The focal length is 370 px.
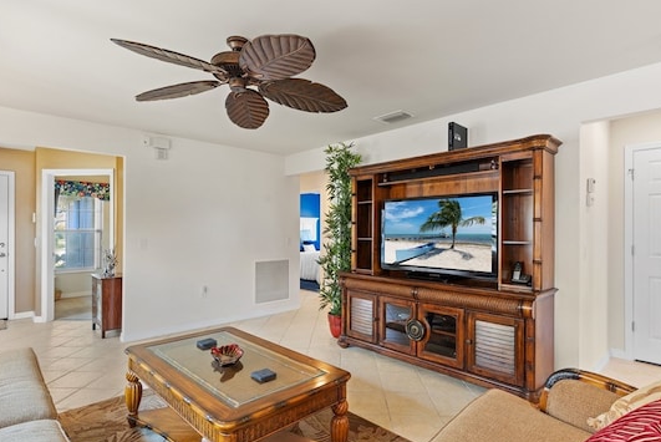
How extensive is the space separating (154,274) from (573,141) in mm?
4516

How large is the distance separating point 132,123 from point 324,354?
323 centimetres

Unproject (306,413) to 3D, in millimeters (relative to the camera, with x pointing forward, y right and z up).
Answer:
(1785, -117, -947)

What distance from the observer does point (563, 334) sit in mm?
2954

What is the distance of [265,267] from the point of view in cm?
551

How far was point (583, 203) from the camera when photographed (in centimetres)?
298

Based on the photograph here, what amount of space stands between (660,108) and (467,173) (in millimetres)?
1356

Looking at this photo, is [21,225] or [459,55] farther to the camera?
[21,225]

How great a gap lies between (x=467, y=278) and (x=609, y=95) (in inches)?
69.7

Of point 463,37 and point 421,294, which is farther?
point 421,294

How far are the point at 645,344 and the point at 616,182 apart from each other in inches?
62.5

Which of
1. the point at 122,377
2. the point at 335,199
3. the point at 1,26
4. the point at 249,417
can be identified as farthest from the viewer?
the point at 335,199

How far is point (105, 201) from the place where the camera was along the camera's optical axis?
21.6ft

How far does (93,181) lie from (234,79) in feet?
18.9

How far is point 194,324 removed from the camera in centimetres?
473

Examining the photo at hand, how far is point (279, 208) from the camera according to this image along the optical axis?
224 inches

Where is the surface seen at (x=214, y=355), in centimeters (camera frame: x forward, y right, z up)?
(212, -68, -78)

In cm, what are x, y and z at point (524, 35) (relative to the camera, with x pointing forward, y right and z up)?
(218, 115, 110)

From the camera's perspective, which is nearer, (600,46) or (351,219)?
(600,46)

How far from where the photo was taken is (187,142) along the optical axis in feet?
15.5

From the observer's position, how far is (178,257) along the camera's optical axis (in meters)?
4.63

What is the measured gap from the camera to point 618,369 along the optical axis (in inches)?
133

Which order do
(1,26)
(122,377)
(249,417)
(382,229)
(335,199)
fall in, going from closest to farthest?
1. (249,417)
2. (1,26)
3. (122,377)
4. (382,229)
5. (335,199)
